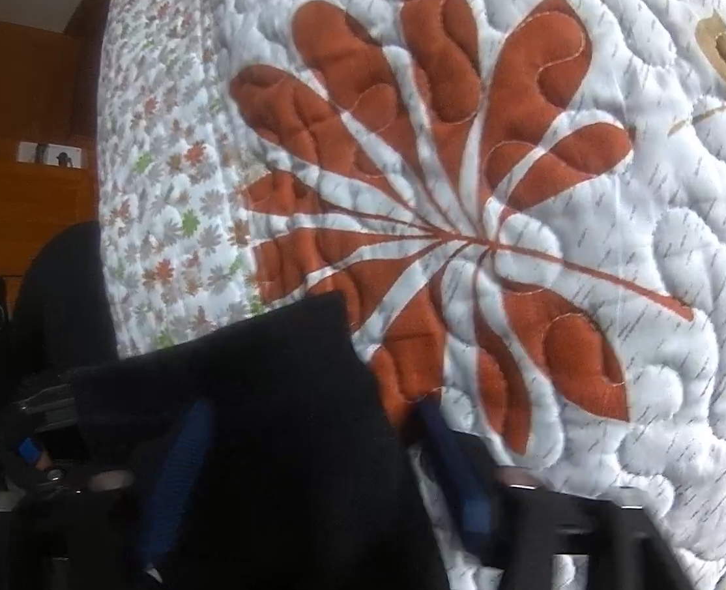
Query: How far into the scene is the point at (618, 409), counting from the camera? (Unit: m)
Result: 0.090 meters
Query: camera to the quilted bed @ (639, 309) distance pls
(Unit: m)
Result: 0.087 meters
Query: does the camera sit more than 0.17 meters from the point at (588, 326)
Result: no
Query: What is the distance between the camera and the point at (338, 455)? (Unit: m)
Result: 0.131 meters
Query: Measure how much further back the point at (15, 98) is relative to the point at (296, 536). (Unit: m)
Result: 0.993 meters
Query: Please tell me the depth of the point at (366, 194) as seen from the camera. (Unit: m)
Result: 0.127 meters
